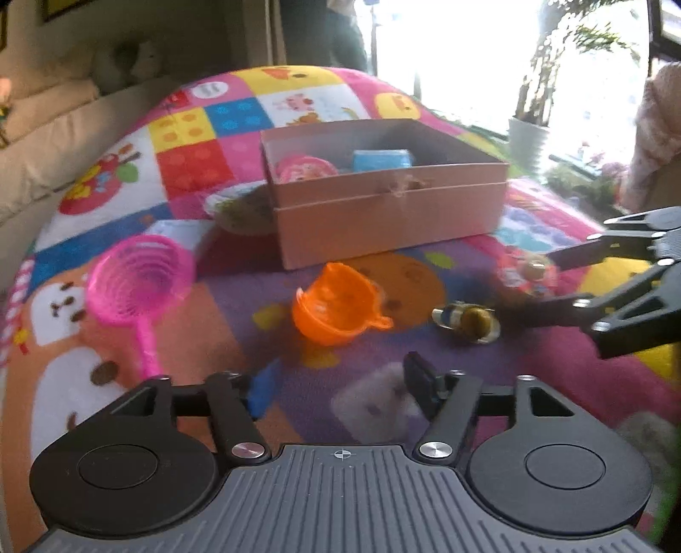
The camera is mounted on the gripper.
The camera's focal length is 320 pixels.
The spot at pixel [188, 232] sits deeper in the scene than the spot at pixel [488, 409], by 17 centimeters.
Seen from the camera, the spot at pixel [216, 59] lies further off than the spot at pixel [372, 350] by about 78 centimeters.
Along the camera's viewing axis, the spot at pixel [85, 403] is 13 centimeters out.
